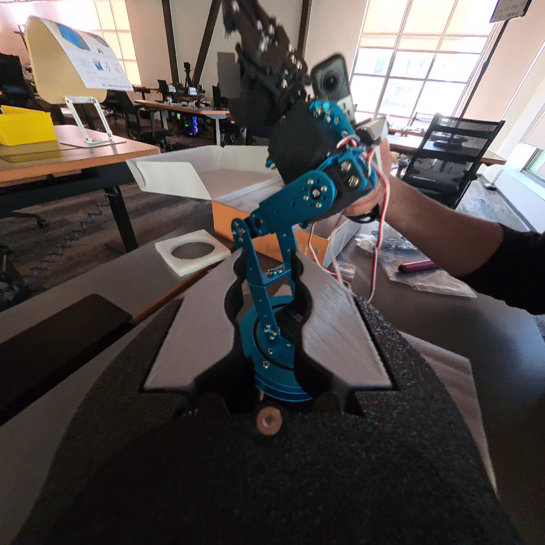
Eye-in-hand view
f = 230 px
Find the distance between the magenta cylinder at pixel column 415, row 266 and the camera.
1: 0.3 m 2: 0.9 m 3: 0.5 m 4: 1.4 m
3
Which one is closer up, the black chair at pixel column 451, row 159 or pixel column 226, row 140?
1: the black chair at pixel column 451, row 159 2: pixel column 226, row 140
1
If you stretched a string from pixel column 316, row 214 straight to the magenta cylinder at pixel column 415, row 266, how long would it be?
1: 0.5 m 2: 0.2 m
1
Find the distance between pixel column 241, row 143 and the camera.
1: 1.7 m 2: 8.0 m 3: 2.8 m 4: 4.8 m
4
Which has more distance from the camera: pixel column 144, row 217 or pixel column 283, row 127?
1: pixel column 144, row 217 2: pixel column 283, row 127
1
